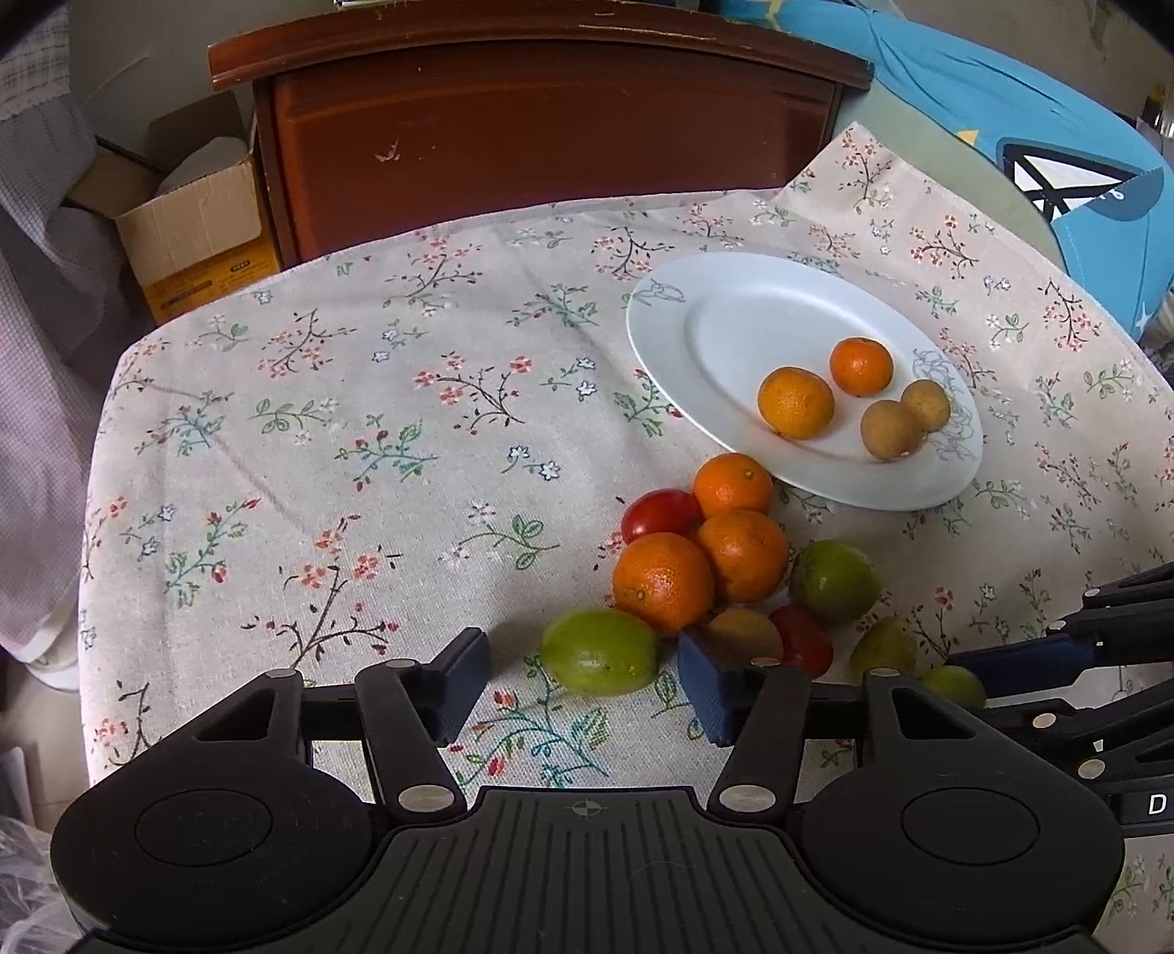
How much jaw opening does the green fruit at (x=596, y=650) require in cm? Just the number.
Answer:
3.4
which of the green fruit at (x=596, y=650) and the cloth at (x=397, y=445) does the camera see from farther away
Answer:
cloth
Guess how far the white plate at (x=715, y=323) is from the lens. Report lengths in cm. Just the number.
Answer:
28.0
